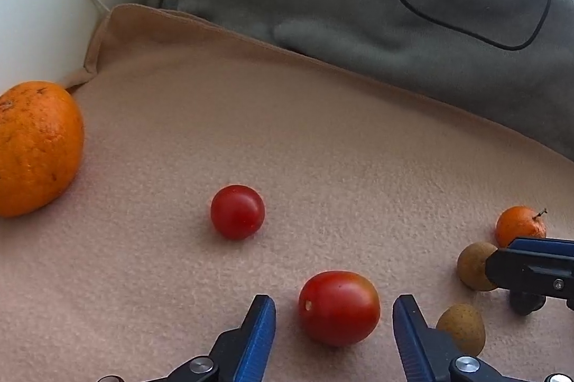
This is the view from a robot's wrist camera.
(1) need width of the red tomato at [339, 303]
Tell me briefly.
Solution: It's about 3.1 centimeters across.
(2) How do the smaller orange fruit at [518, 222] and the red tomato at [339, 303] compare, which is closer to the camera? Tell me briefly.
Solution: The red tomato, by the look of it.
